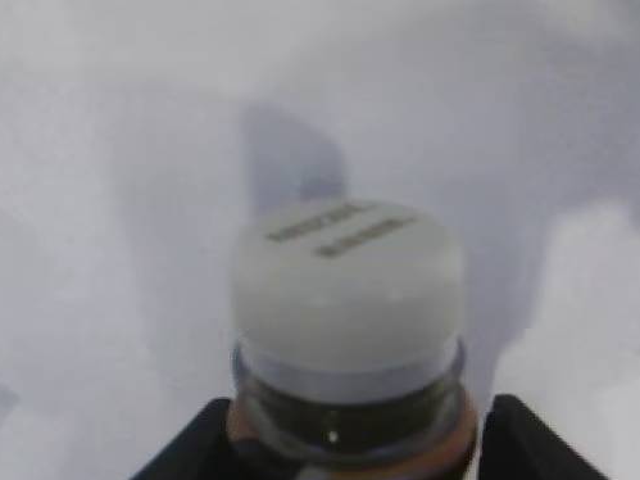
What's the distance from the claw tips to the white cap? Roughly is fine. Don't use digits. Five centimetres.
